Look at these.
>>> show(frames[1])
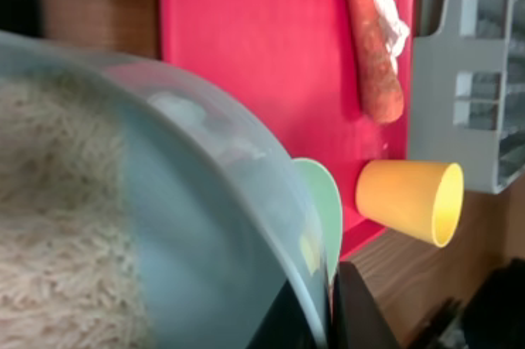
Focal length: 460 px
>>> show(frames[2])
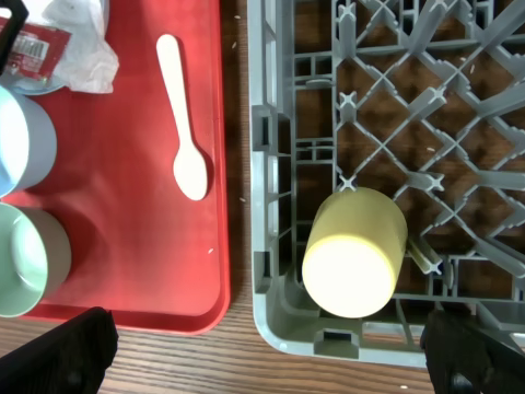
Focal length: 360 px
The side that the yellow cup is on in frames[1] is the right.
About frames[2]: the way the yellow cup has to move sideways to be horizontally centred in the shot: left.
